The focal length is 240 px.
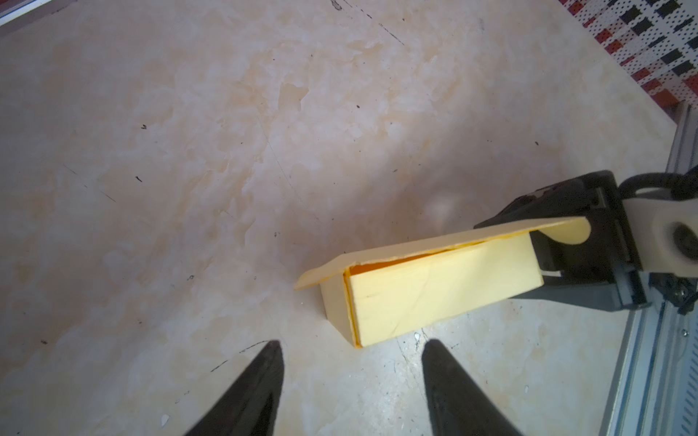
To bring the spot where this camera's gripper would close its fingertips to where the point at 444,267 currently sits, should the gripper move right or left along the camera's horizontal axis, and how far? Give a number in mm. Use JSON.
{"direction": "right", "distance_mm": 58}

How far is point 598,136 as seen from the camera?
40.1 centimetres

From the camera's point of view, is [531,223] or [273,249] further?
[273,249]

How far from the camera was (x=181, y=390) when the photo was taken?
196 mm

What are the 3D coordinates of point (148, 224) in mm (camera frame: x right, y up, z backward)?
(-179, -7, -213)

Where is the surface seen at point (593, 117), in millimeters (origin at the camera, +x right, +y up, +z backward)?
(396, 151, -407)

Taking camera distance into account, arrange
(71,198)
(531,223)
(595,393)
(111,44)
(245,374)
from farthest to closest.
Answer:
(595,393) → (111,44) → (71,198) → (531,223) → (245,374)

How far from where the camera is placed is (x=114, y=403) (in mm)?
184

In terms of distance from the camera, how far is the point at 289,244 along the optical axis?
0.240m

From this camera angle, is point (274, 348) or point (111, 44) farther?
point (111, 44)

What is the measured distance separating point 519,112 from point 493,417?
1.360 ft

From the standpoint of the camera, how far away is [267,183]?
0.812 feet

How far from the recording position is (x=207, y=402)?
0.198 metres

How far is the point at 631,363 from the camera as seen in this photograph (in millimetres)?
316

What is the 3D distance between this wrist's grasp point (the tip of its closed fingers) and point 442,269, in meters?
0.085

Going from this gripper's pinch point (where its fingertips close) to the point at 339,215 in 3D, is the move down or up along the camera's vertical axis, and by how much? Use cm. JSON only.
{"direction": "up", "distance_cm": 5.1}

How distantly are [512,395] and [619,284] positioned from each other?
16.2 cm

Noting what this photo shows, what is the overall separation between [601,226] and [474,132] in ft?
0.618

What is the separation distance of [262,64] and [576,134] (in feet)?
1.533

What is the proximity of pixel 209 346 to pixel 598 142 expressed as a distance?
589mm

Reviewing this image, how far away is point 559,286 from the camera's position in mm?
191

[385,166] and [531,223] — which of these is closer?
[531,223]

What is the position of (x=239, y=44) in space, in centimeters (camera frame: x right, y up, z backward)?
(-12.8, 17.7, -27.1)

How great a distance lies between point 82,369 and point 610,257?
1.313ft

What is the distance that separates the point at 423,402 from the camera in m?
0.241

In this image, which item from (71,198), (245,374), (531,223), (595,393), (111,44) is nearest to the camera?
(245,374)

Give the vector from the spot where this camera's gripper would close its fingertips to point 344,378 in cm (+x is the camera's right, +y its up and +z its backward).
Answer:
(-0.8, -9.1, -13.3)
